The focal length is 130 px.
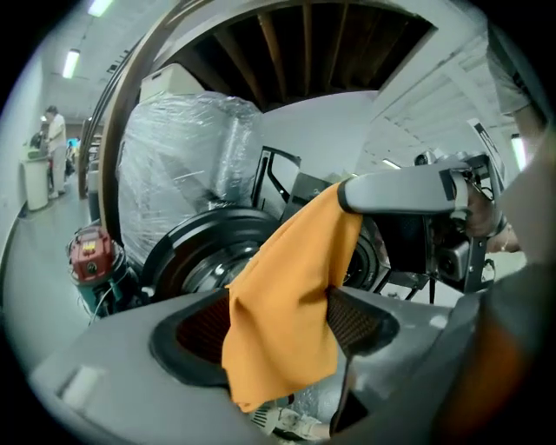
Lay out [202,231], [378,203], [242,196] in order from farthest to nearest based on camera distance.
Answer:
[242,196], [202,231], [378,203]

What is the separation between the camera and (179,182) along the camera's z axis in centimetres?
37.2

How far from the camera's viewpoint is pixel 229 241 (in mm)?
285

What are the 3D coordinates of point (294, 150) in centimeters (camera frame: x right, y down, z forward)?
(16.5, -88.5, 144.3)

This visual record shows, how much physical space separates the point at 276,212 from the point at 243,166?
0.720 metres

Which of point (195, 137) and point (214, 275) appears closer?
point (214, 275)

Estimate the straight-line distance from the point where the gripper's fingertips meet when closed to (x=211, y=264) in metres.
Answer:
0.224

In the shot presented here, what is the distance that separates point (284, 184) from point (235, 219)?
3.181 ft

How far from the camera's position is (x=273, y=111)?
132.9 centimetres

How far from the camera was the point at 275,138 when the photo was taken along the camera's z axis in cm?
142.5

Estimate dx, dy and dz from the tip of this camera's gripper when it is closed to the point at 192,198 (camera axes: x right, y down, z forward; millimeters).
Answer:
(-313, -144, 292)

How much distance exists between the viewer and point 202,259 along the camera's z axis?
0.836 feet

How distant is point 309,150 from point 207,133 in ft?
4.457

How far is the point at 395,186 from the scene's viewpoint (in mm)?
63

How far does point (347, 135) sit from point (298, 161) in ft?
2.671

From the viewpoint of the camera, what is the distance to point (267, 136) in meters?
1.432

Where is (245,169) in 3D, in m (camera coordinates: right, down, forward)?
(-0.155, -0.247, 0.545)

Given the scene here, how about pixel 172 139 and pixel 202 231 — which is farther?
pixel 172 139

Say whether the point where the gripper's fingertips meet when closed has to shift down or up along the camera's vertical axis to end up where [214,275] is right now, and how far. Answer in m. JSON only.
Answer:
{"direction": "down", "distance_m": 0.058}

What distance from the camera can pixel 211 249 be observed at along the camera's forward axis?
0.856ft

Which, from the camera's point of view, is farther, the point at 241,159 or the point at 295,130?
the point at 295,130

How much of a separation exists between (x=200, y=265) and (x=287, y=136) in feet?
5.411

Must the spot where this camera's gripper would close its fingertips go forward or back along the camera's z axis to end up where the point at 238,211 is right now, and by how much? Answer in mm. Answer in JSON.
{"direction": "forward", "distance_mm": 183}

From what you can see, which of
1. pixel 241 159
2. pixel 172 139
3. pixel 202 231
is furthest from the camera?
pixel 241 159

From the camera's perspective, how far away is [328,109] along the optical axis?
123.2cm

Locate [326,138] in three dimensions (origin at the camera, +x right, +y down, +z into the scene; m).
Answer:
(0.552, -1.033, 1.362)

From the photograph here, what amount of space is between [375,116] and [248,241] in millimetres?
2804
